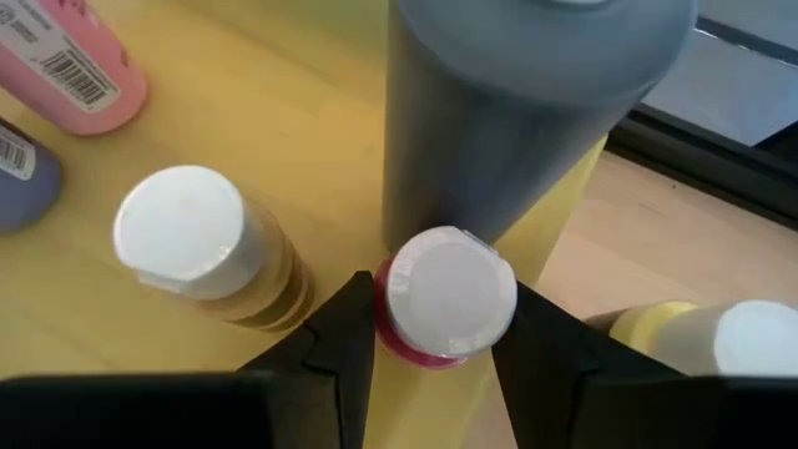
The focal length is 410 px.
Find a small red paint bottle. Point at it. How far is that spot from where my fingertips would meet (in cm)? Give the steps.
Where the fingertips would meet: pixel (436, 290), depth ≈ 10.9 cm
Small red paint bottle: pixel (445, 299), depth ≈ 8.2 cm
Ahead = object depth - fingertip depth = 8.2 - 10.9 = -2.7 cm
Right of the fingertips ≈ -0.1 cm
Down from the fingertips ≈ -0.3 cm
Distance = √(ahead² + right² + down²) = √((-2.7)² + (-0.1)² + (-0.3)²) = 2.7 cm
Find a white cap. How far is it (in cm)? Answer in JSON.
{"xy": [200, 250], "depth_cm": 8.3}
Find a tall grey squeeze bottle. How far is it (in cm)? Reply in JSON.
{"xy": [524, 112], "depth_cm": 6.1}
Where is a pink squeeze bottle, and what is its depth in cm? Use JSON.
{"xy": [62, 56], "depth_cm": 15.7}
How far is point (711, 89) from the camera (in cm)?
127.8
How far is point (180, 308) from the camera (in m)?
0.18
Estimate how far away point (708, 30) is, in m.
1.36
